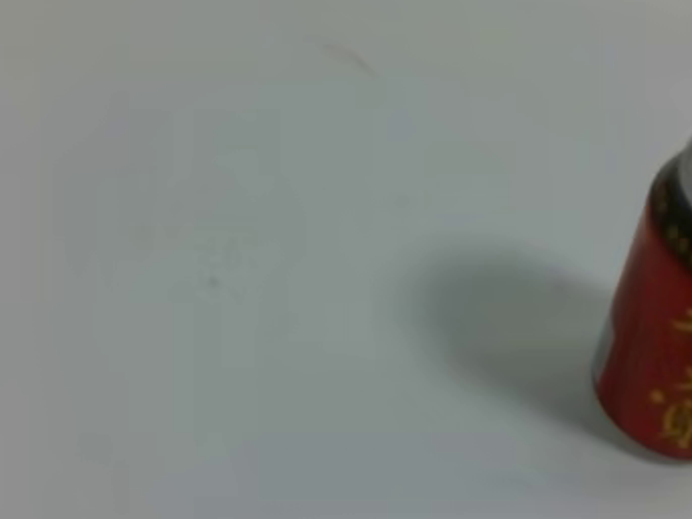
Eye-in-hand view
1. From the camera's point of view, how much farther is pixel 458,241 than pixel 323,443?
6.7 cm.
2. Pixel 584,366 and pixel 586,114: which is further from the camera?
Pixel 586,114.
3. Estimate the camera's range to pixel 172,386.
45.7 cm.
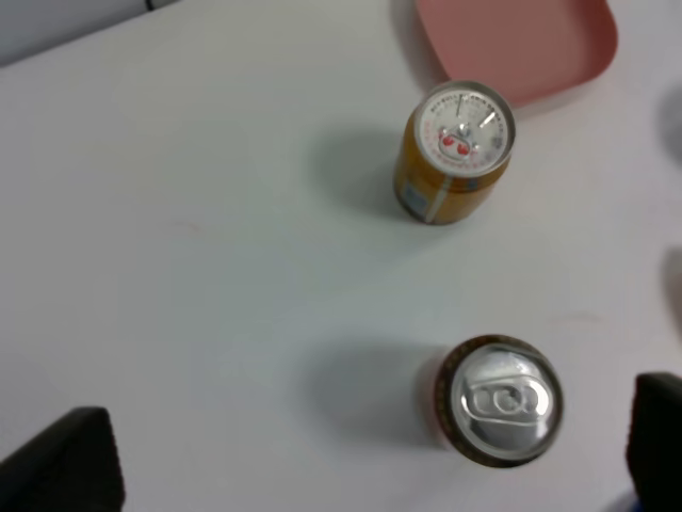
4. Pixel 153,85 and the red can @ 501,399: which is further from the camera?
Pixel 153,85.
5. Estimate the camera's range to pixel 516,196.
46.9 cm.
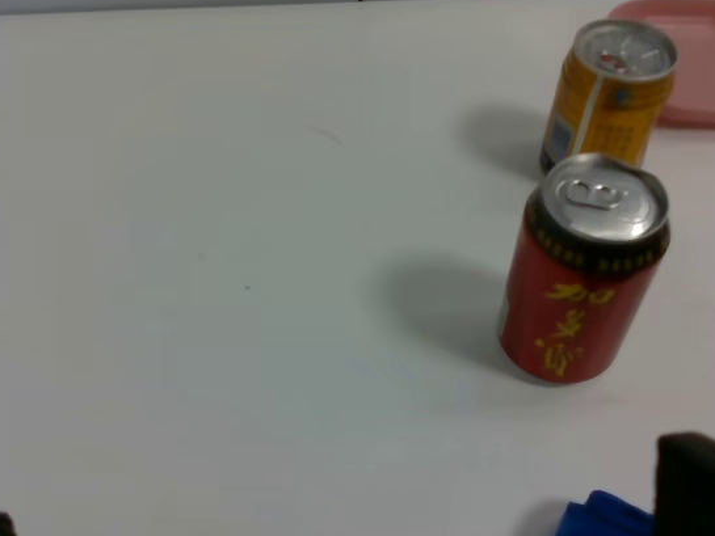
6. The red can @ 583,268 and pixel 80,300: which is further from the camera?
Pixel 80,300.
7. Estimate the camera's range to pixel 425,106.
61.2 cm.
